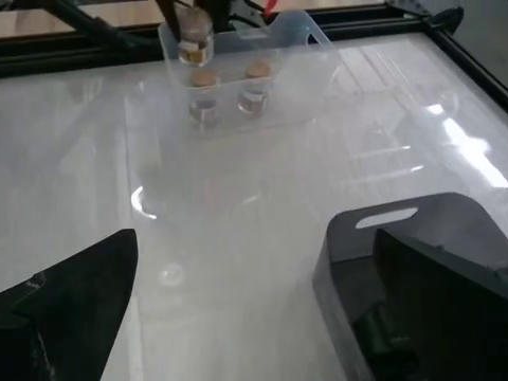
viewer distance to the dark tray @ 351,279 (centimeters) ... 31.4
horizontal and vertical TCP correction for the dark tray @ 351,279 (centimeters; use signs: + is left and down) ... (-10.0, +13.1)
